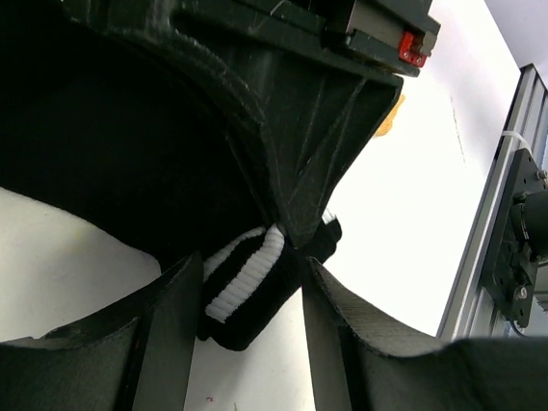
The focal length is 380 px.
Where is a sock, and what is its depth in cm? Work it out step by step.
Position in the image: (253, 274)
Edges: (229, 243), (288, 297)
Apparent size = √((288 - 229)² + (297 - 243)²) = 80 px
Actual size ≈ 3.5 cm
Distance from the camera = focal length · actual size / apparent size = 380 · 3.5 / 80 = 16.6 cm
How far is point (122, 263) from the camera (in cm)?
14.9
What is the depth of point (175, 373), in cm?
10.7
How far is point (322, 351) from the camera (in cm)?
9.3
